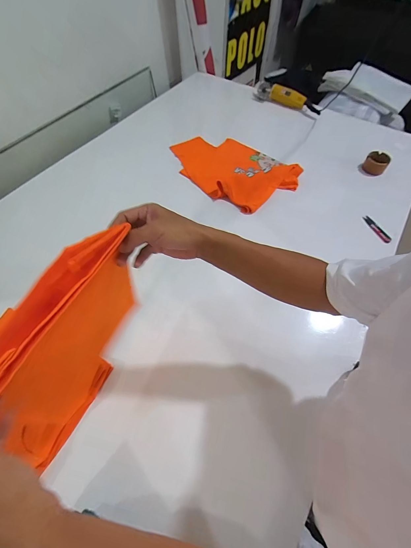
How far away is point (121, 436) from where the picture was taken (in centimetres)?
55.2

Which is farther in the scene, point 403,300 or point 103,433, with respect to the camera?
point 103,433

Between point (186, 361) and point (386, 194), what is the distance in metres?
1.36

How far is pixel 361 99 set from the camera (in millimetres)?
1141

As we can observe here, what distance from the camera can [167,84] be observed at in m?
1.57

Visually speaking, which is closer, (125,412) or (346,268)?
(346,268)

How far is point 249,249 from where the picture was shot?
0.40m

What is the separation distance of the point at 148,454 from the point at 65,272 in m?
0.45

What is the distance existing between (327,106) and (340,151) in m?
0.22

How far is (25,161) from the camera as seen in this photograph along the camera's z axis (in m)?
1.24

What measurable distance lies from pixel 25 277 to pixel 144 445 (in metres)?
0.59

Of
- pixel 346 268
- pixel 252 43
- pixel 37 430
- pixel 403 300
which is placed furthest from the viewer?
pixel 252 43

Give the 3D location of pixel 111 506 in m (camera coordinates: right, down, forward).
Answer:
(-0.178, 0.439, 0.481)

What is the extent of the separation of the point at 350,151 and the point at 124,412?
4.730ft

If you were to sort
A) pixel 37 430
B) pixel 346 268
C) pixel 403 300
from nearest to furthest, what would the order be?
pixel 403 300
pixel 346 268
pixel 37 430

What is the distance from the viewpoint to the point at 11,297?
0.72 metres

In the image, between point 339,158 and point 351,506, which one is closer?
point 351,506

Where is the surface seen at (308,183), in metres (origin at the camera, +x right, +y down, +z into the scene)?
(0.408, -0.358, 1.010)

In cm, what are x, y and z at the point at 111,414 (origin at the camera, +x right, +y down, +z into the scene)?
(-21.0, 31.3, 56.9)

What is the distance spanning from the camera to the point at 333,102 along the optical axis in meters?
1.11

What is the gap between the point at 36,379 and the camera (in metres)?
0.55

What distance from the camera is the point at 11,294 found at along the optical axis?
28.66 inches

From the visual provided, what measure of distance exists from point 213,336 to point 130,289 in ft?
0.79
